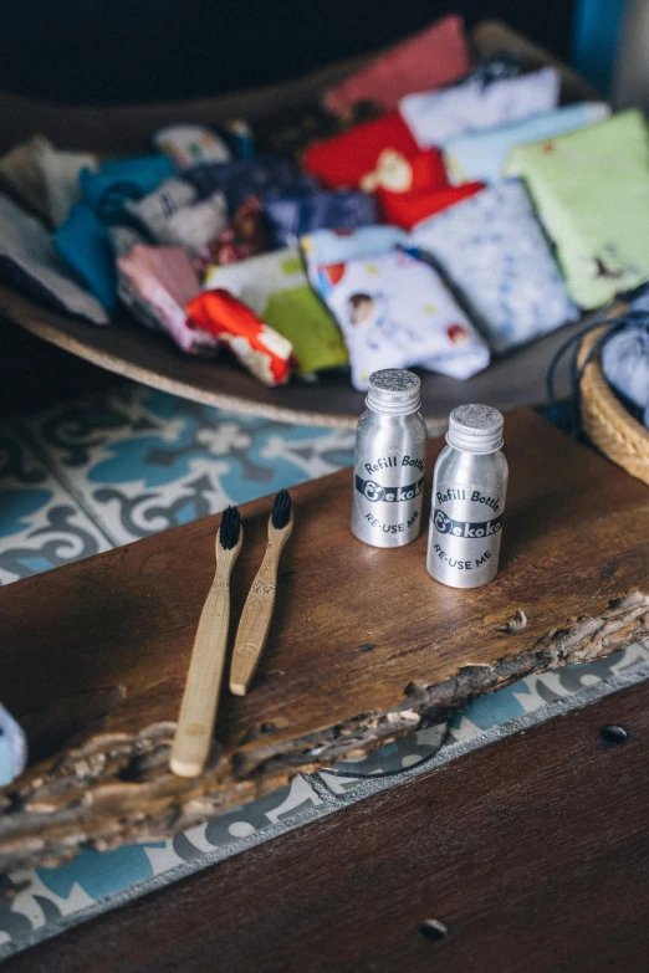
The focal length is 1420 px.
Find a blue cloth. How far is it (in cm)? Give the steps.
Location: (499, 265)
Edge pixels: (460, 203), (543, 333)
Apparent size = √((543 - 460)² + (333 - 203)²) = 154 px
Real size ≈ 10.7 cm
Depth = focal length · real size / apparent size = 1420 · 10.7 / 154 = 98.7 cm
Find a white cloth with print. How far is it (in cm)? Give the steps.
Location: (478, 106)
Edge pixels: (405, 122), (560, 86)
Apparent size = √((560 - 405)² + (122 - 86)²) = 159 px
Real size ≈ 12.2 cm
Depth = focal length · real size / apparent size = 1420 · 12.2 / 159 = 109.0 cm
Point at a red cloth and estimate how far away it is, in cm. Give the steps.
Location: (407, 68)
Edge pixels: (327, 107), (465, 40)
Apparent size = √((465 - 327)² + (107 - 40)²) = 153 px
Real size ≈ 12.7 cm
Depth = focal length · real size / apparent size = 1420 · 12.7 / 153 = 117.9 cm
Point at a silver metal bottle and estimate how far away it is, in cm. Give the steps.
Location: (468, 500)
Edge pixels: (459, 587), (478, 405)
Apparent size = √((478 - 459)² + (587 - 405)²) = 183 px
Real size ≈ 8.7 cm
Depth = focal length · real size / apparent size = 1420 · 8.7 / 183 = 67.5 cm
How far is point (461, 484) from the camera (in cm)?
67.4
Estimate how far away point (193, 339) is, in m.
0.925
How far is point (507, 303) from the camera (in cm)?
97.0
